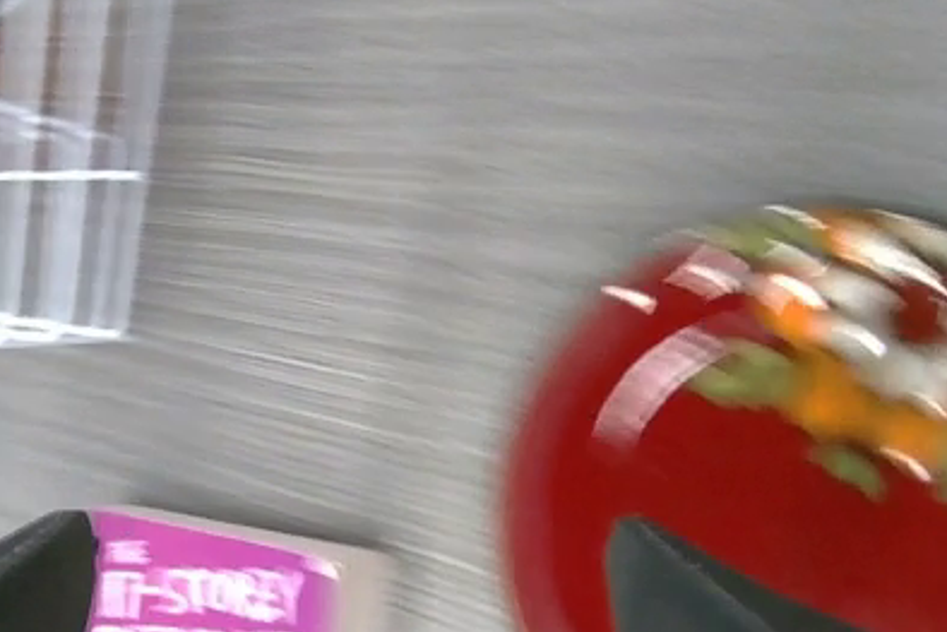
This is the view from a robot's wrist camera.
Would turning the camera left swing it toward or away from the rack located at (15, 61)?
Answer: toward
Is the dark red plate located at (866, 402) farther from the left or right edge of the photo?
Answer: left
